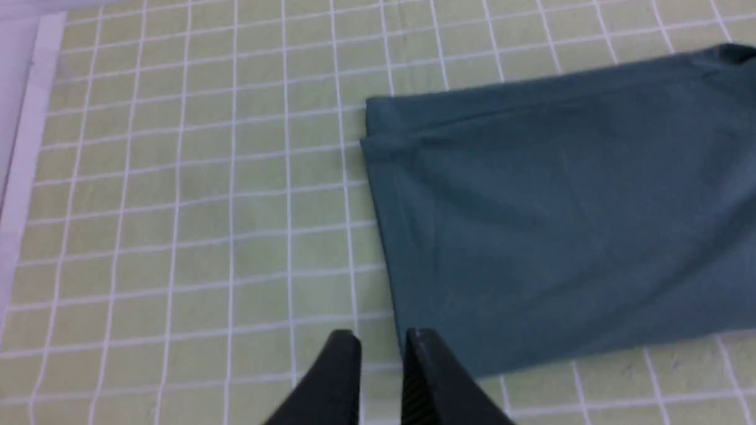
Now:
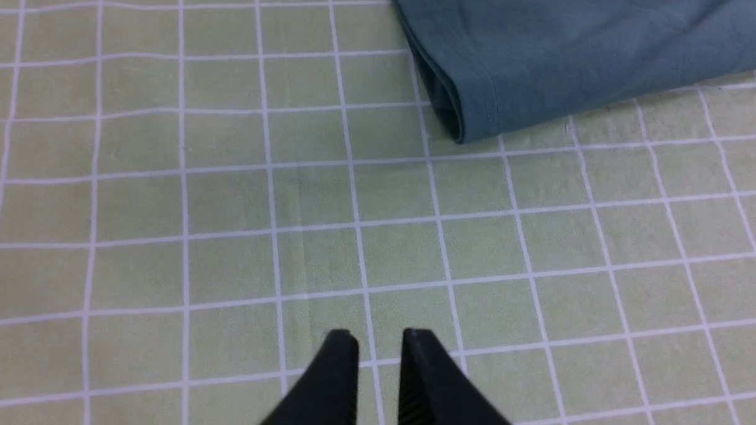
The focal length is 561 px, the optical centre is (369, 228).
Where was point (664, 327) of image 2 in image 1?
out of view
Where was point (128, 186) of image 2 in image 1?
hidden
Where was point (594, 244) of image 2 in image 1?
out of view
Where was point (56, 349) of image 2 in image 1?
out of view
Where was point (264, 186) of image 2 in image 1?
hidden
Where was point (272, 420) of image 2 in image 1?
on the gripper
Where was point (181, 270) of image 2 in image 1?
out of view
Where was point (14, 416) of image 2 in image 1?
out of view
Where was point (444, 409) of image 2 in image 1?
on the gripper
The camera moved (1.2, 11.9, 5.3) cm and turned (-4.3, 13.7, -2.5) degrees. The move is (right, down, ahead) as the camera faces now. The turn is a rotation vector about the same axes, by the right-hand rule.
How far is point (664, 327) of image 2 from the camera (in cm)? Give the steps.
Match in image 1: out of view, so can't triangulate
Depth by eye: about 31.8 cm
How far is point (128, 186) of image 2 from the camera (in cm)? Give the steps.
Match in image 1: hidden, so can't triangulate
Depth by eye: about 31.3 cm
